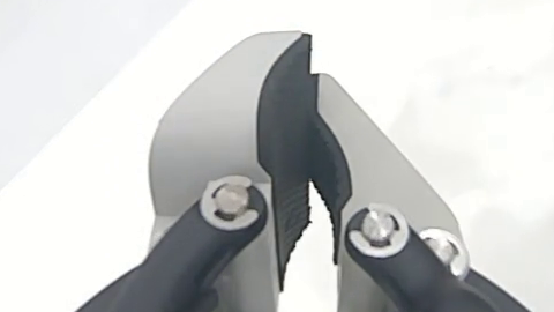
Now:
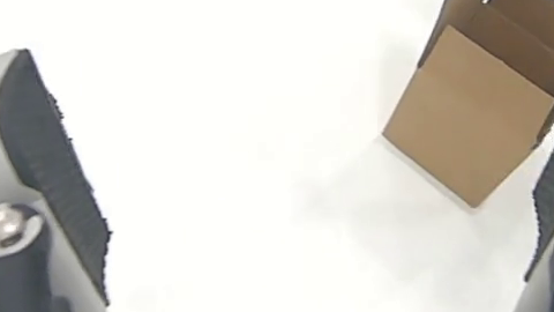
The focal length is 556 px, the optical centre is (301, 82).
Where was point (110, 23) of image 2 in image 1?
[124, 176]
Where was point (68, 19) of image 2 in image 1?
[93, 181]
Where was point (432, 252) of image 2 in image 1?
hidden
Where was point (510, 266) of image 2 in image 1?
hidden
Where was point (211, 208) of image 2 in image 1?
hidden
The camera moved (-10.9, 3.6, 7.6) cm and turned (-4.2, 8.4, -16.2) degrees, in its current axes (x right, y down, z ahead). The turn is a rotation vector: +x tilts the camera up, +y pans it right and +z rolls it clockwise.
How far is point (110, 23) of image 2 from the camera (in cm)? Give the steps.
Same point in image 1: (124, 176)
Lens distortion: small
Corrected for the turn = (124, 176) rotated by (4.2, -8.4, 16.2) degrees = (17, 72)
Disparity in x = 17 - 110 = -93 px
Pixels from centre = 17 - 301 = -284 px
Depth = (focal length * move right - pixels from centre * move ahead) / disparity = (556 * (-10.9) - (-284) * 7.6) / (-93) = (-6060.4 - (-2158.4)) / (-93) = -3902 / (-93) = 42.0 cm
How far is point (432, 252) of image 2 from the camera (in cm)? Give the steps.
Same point in image 1: hidden, so can't triangulate
Estimated depth ≈ 34.9 cm
